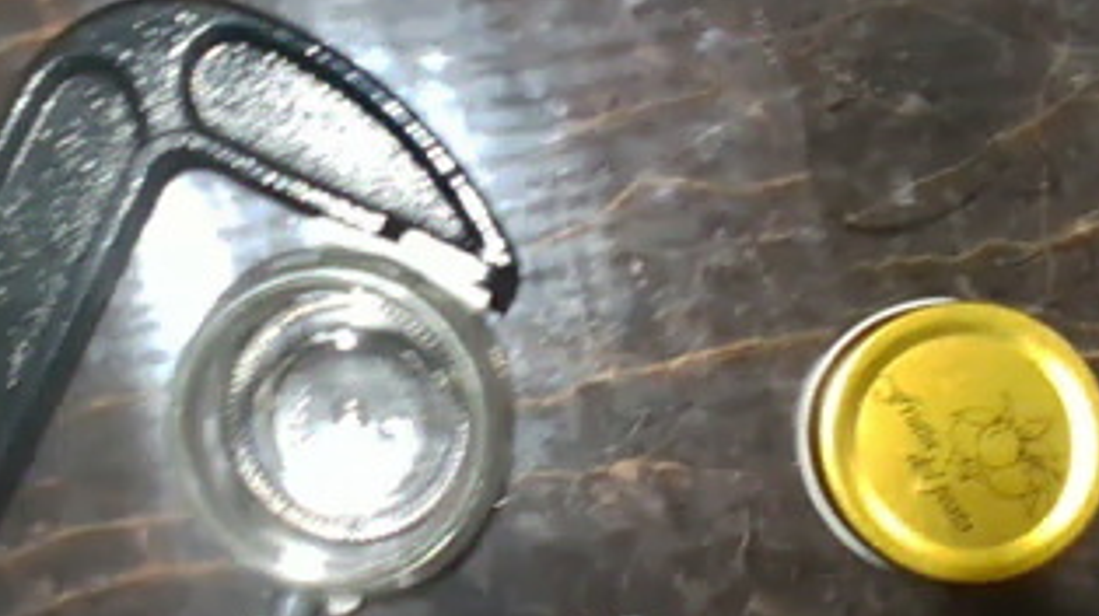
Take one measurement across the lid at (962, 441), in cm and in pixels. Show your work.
Actual span ≈ 6.9 cm
Opposite edges: (935, 305), (990, 580)
Apparent span = √((990 − 935)² + (580 − 305)²) = 280 px
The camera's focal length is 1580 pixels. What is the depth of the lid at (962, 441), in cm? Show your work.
Depth = focal length × actual span / apparent span = 1580 × 6.9 / 280 = 38.9 cm
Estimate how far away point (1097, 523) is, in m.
0.404
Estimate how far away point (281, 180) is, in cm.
40.9
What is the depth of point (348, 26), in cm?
42.0
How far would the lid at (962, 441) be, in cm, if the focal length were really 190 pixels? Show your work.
Depth = focal length × actual span / apparent span = 190 × 6.9 / 280 = 4.7 cm
